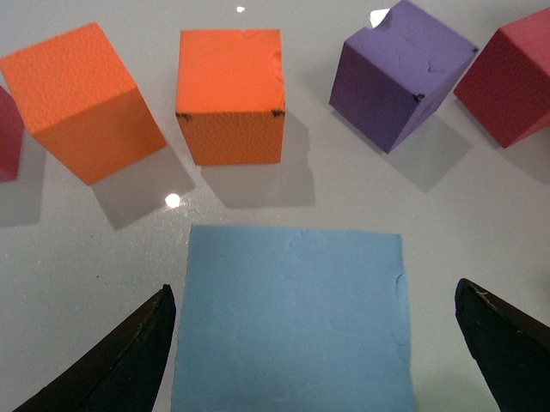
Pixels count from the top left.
Give the depth of the spot at pixel [33, 187] relative to the camera. Report lengths in cm.
=> 22.9 cm
What's the z-distance of the spot at pixel [387, 154] from the camera? Report lengths in cm.
=> 24.7 cm
At what distance from the camera does the spot at pixel [219, 236] appear? Report lengths in cm.
=> 9.6 cm
Ranking the spot at pixel [194, 358] and the spot at pixel [22, 115] by distance from the camera, which comes out farther?
=> the spot at pixel [22, 115]
How far away does the spot at pixel [516, 147] sit from the point where this was shot? Report lengths in cm.
=> 25.5 cm
